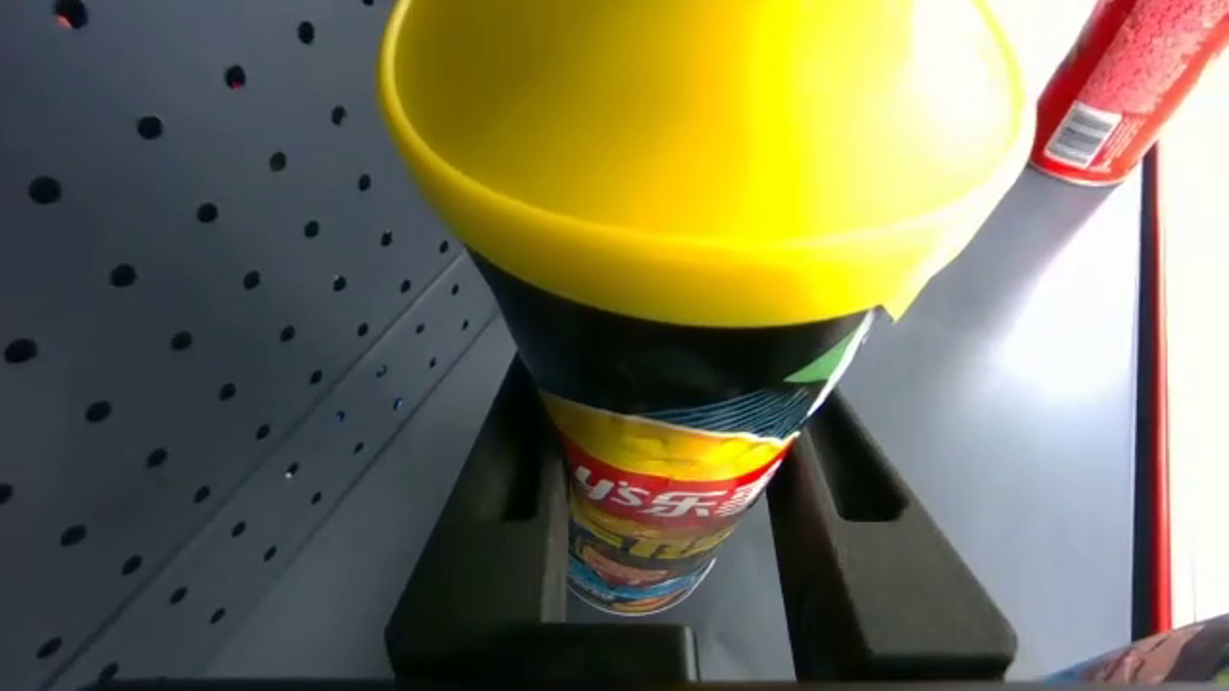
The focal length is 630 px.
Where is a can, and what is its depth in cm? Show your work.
Position in the image: (1149, 41)
Opposite edges: (1075, 43), (1170, 112)
Apparent span = sqrt((1170 - 1075)^2 + (112 - 43)^2) = 117 px
Physical span: about 6.1 cm
Depth = focal length * physical span / apparent span = 630 * 6.1 / 117 = 32.8 cm
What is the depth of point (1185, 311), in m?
0.306
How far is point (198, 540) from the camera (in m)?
0.208
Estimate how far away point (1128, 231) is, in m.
0.342
